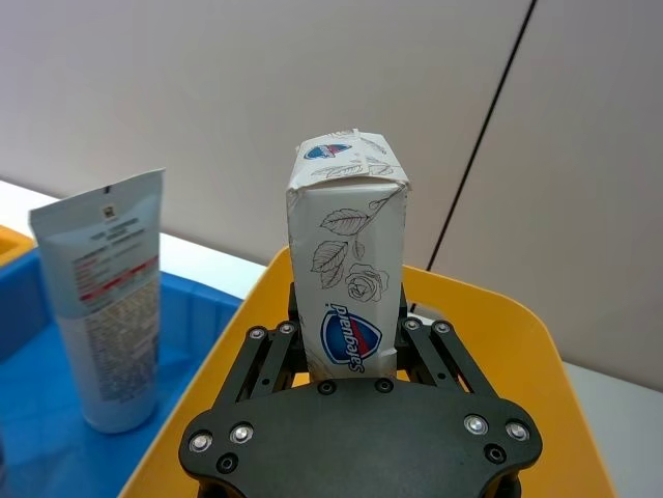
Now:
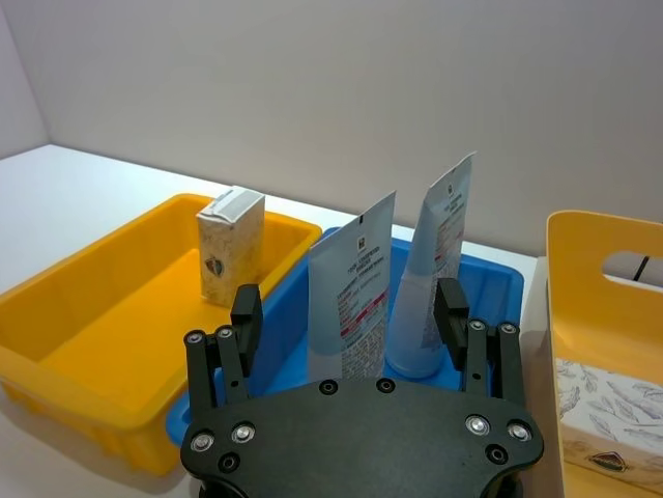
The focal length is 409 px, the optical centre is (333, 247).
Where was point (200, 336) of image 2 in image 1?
on the gripper
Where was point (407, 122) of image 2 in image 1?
[193, 120]
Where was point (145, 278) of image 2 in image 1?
out of view
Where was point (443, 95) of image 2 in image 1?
[228, 96]
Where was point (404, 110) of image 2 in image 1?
[189, 106]
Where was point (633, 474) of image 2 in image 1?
out of view
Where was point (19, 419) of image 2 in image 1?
out of view
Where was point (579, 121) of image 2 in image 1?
hidden
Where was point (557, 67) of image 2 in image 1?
[337, 84]
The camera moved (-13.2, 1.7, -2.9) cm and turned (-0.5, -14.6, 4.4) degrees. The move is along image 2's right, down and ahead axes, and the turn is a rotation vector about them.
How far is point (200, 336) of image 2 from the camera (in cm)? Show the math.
In image 1: it moves with the camera, so can't triangulate
Depth by eye ≈ 15.4 cm
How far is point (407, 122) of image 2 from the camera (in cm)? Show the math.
In image 1: (193, 120)
Lens distortion: small
Corrected for the turn = (193, 120) rotated by (0.5, 14.6, -4.4) degrees = (293, 130)
Shift in x = 293 − 407 = -114 px
Pixels from centre = 293 − 333 = -40 px
Depth = (focal length × move right − pixels from centre × move ahead) / shift = (409 × (-13.2) − (-40) × (-2.9)) / (-114) = (-5398.8 − 116) / (-114) = -5514.8 / (-114) = 48.4 cm
